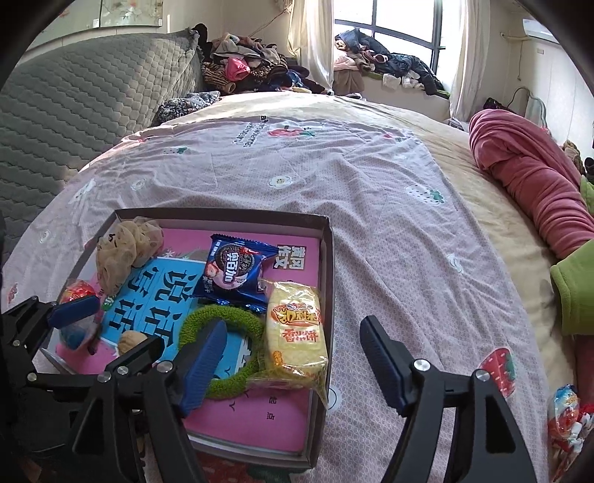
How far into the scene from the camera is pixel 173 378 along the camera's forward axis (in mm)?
68

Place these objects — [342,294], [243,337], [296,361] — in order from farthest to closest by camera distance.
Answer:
[342,294] > [243,337] > [296,361]

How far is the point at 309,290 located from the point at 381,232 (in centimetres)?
14.3

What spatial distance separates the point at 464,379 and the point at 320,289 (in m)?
0.157

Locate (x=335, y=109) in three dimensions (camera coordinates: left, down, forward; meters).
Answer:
(-0.167, -0.620, 0.786)

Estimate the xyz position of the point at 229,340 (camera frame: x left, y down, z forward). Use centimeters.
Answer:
(5.6, 6.8, 18.0)

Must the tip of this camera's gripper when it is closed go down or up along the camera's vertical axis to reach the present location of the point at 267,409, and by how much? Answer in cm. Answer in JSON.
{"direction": "down", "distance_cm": 7.4}

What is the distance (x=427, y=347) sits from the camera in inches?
6.66

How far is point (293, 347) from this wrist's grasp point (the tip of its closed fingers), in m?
0.019

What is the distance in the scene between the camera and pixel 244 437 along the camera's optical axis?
0.126m

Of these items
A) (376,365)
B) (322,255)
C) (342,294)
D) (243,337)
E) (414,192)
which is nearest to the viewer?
(376,365)

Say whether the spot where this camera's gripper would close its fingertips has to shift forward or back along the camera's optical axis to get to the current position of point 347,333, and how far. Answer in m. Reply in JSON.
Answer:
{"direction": "forward", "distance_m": 0.059}

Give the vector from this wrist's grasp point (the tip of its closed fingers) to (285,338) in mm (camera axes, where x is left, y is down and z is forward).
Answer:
(7, 14, 10)

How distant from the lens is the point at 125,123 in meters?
0.621

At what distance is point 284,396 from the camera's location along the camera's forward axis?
0.487ft

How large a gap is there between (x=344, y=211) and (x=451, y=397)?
0.248 meters

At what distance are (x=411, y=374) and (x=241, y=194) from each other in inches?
11.86

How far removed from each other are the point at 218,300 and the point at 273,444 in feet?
0.418

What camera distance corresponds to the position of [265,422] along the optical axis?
0.134 m

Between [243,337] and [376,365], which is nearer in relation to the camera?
[376,365]

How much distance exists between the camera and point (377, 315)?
19.7 cm

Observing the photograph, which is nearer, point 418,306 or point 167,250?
point 418,306

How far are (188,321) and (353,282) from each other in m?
0.156

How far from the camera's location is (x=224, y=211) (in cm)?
24.9

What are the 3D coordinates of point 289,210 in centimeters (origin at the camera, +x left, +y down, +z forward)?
(0.7, -6.1, 28.0)

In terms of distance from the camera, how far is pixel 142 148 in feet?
1.534

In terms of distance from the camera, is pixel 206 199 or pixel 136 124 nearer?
pixel 206 199
